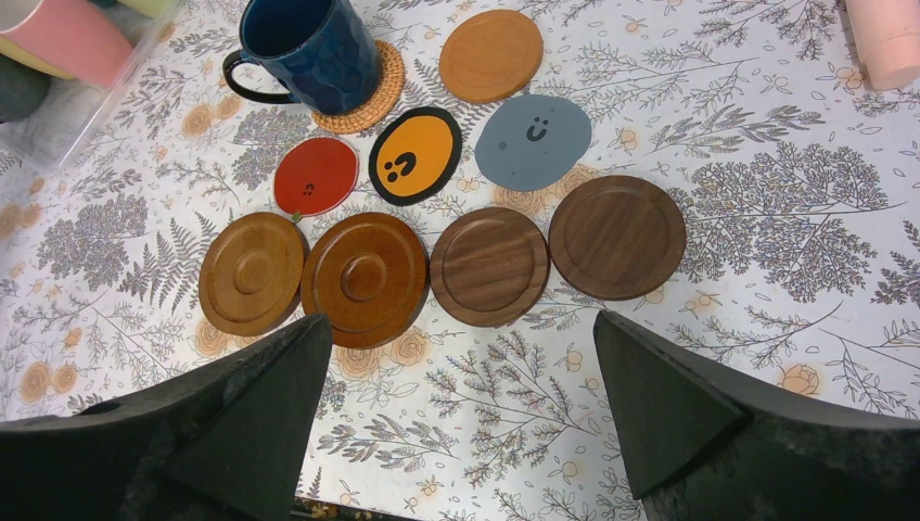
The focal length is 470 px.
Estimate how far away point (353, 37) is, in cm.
37.2
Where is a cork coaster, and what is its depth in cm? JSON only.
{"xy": [346, 124], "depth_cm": 42.3}
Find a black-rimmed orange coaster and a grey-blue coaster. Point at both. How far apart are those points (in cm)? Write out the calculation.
Black-rimmed orange coaster: pixel (413, 162), depth ≈ 39.1 cm
Grey-blue coaster: pixel (535, 140), depth ≈ 36.5 cm
Offset in the image plane ≈ 9.8 cm
Depth offset = 39.1 − 36.5 = 2.6 cm
Straight-line distance = √(offset in the image plane² + depth offset²) = √(9.8² + 2.6²) = 10.1 cm
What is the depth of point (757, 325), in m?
0.284
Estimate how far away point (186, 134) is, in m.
0.494
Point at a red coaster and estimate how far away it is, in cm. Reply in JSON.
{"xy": [317, 168], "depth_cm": 42.1}
